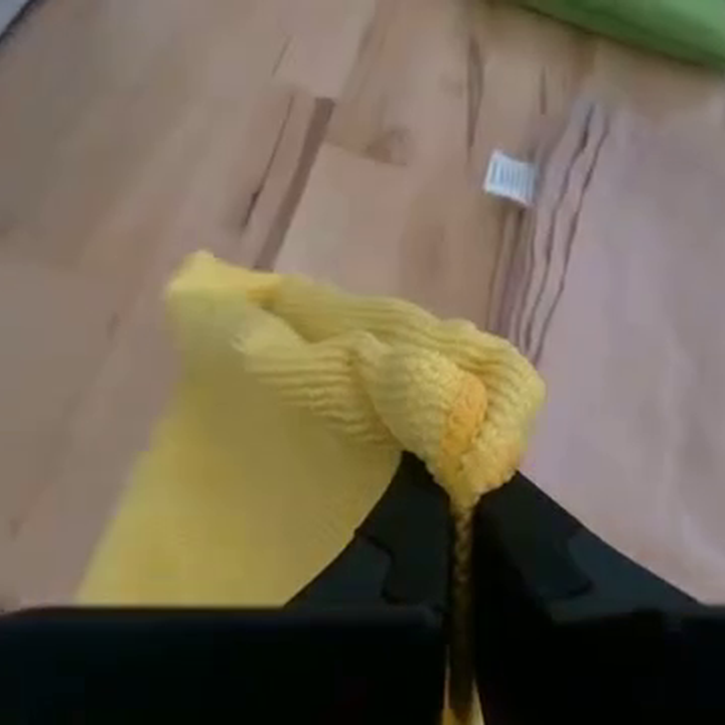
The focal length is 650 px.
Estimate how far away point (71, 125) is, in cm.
29.0
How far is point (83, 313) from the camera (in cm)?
24.6
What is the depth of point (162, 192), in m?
0.28
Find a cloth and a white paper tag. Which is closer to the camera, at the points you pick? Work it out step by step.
Cloth: at (685, 29), depth: about 40.1 cm
White paper tag: at (510, 174), depth: about 35.6 cm
Compare the depths: 35.6 < 40.1
Answer: white paper tag
